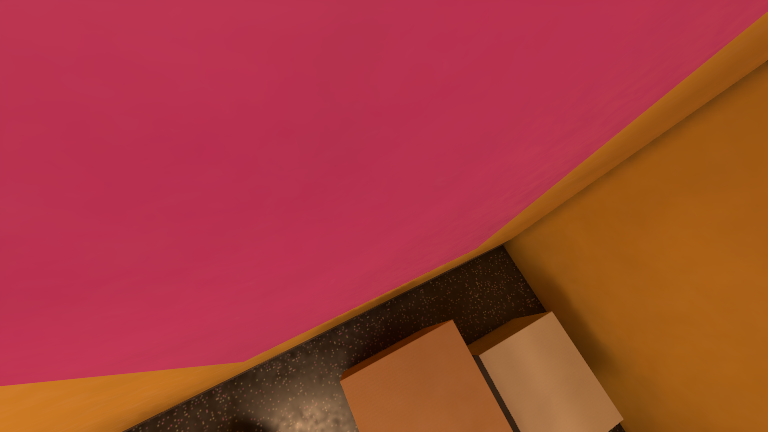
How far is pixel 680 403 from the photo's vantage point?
1.151 metres

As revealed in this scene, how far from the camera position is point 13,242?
11.6 centimetres

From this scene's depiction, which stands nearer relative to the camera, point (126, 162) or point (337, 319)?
point (126, 162)

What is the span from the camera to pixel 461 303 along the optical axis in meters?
1.642

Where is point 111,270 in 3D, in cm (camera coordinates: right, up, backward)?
(-14.6, -2.9, -16.0)

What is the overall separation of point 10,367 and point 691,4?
0.517 metres

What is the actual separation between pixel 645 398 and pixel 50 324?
73.62 inches

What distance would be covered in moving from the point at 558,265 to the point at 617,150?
82.4cm

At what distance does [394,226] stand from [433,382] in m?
0.905

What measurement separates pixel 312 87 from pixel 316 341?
5.124ft

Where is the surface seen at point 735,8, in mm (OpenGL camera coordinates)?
(277, 163, -236)

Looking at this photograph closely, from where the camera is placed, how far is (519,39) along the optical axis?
0.148 metres

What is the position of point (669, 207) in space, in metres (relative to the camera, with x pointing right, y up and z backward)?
(0.895, 0.027, -0.940)

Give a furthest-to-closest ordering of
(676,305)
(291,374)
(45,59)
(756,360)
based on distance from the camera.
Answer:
(291,374), (676,305), (756,360), (45,59)

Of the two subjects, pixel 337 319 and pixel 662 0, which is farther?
pixel 337 319

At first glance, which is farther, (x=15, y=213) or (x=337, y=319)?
(x=337, y=319)

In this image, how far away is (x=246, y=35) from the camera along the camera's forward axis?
0.293ft

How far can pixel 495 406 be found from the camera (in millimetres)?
1012

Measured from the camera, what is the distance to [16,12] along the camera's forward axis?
6.4 centimetres

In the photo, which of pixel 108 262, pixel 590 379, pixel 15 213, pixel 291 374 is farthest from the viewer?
pixel 291 374

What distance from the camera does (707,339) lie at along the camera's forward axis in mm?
981

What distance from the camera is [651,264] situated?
1.055 metres

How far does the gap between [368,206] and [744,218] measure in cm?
111.0
